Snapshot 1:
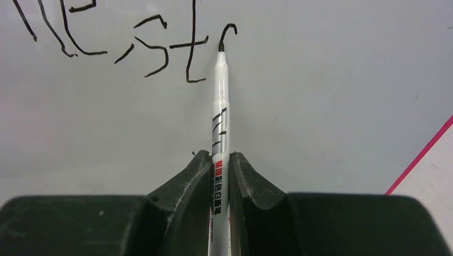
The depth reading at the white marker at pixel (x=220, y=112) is 12.9 cm.
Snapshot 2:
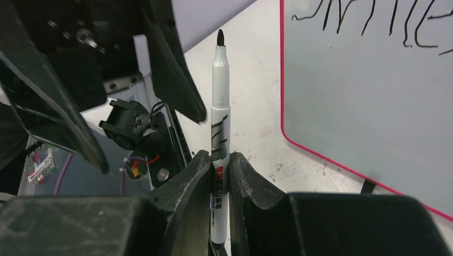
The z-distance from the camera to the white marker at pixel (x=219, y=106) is 11.4 cm.
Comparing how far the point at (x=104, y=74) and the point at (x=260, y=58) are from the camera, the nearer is the point at (x=104, y=74).
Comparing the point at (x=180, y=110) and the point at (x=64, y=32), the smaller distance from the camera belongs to the point at (x=64, y=32).
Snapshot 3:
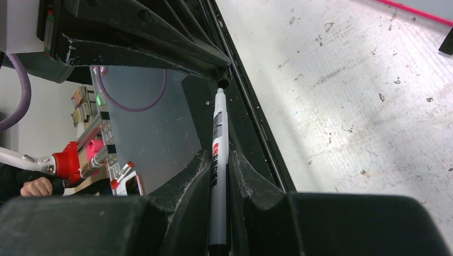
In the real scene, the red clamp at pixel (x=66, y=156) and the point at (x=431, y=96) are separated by 106.9 cm, point to point.
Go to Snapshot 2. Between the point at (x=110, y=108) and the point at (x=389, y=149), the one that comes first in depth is the point at (x=389, y=149).
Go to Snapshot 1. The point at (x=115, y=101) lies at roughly 15.4 cm from the camera.
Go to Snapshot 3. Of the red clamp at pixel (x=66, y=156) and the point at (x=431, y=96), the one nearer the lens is the point at (x=431, y=96).
